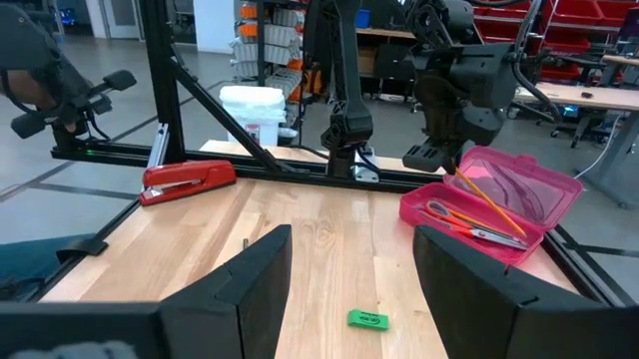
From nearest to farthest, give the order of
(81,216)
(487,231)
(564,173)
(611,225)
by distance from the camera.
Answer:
(487,231), (81,216), (611,225), (564,173)

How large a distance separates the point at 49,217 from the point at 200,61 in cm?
355.4

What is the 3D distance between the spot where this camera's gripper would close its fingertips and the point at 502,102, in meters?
0.383

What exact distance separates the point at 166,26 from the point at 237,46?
220.7cm

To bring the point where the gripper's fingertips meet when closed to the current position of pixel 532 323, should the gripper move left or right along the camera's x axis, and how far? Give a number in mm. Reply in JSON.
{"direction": "right", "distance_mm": 25}

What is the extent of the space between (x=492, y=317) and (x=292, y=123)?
3.001 metres

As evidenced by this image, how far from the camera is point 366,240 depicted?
54.1 cm

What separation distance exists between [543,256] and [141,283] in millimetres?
618

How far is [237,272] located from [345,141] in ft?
1.900

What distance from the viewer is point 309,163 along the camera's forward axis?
0.737 meters

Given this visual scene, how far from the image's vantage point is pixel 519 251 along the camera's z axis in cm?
53.8

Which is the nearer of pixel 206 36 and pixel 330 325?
pixel 330 325

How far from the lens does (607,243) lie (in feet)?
6.477

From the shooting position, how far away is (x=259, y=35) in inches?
98.70

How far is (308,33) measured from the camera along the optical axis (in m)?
2.707

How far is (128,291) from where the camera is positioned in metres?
0.411

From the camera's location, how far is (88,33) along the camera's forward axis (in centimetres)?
526.1

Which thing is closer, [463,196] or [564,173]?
[463,196]

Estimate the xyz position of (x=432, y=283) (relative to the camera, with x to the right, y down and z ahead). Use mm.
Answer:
(32, 29, 92)

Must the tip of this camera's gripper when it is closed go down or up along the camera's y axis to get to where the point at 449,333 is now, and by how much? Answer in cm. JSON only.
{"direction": "down", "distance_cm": 2.1}

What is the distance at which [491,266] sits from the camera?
73 mm

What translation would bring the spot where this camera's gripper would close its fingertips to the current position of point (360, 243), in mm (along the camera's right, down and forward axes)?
(56, 85, 422)

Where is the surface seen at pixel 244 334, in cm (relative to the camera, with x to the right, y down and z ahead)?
(-1.5, 2.9, 6.2)

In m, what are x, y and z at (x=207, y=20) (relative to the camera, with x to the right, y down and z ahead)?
(-1.656, -2.349, 4.690)

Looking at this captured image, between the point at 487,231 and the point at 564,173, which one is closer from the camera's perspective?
the point at 487,231

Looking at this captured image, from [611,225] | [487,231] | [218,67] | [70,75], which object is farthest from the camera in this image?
[218,67]

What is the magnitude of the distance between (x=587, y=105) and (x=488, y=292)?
8.906 feet
